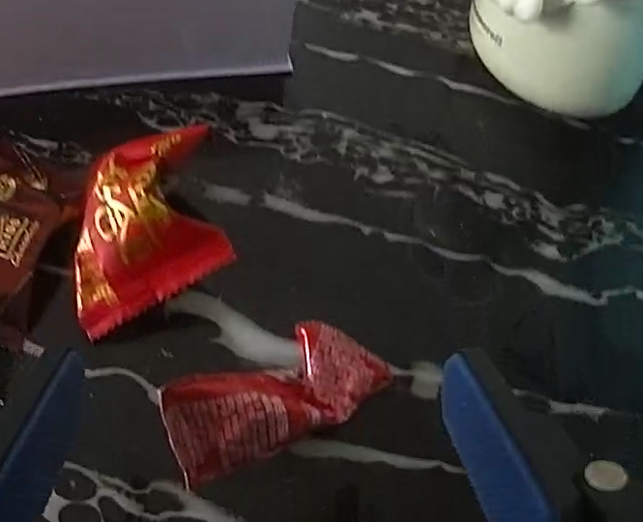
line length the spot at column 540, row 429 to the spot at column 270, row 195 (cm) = 15.2
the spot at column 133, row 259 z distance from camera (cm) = 17.6
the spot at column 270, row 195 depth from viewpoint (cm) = 22.2
